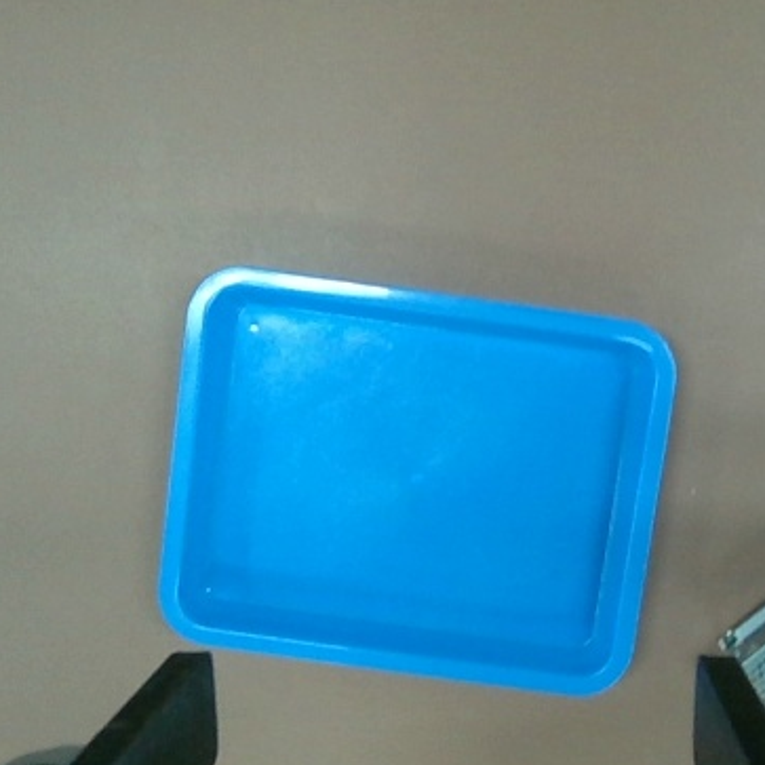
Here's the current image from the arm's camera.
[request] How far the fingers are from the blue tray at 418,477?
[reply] 0.426m away.
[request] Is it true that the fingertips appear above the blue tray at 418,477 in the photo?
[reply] No.
